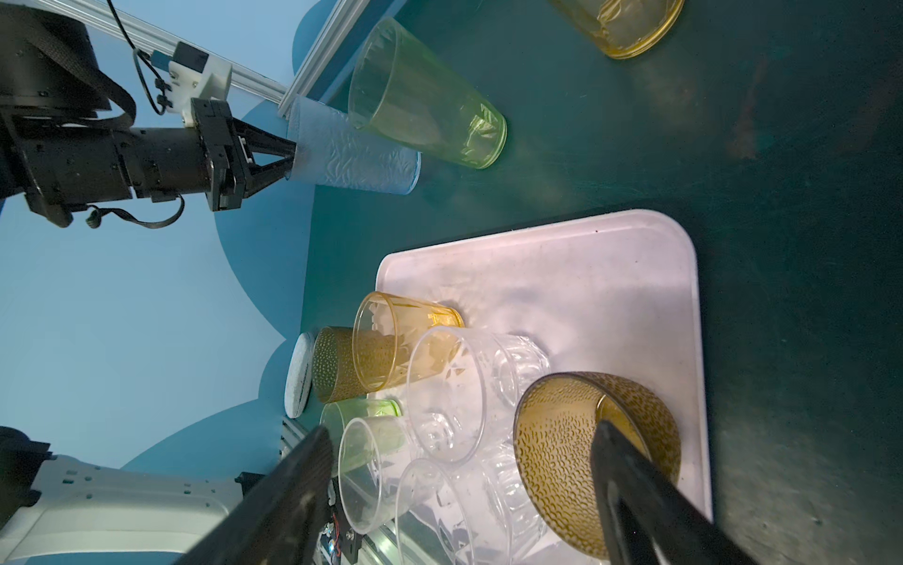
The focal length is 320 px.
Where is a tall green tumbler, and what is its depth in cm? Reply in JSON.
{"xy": [412, 100], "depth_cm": 24.7}
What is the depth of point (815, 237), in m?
0.159
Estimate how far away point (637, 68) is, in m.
0.236
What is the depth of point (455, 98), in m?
0.272
